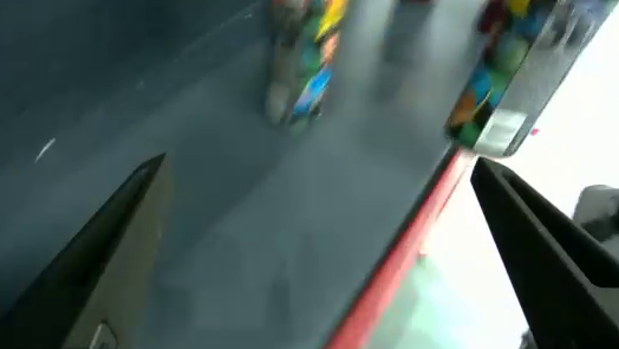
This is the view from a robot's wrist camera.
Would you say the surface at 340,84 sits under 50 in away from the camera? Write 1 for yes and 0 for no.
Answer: 1
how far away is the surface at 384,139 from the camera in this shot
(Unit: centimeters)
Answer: Looks like 42.1 cm.
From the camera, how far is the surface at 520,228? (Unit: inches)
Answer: About 4.0 in from the camera.
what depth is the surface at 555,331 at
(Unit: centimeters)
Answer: About 8.8 cm.
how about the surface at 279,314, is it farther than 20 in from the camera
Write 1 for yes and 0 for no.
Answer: 0
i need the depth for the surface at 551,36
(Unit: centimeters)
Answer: It's roughly 28.4 cm from the lens.
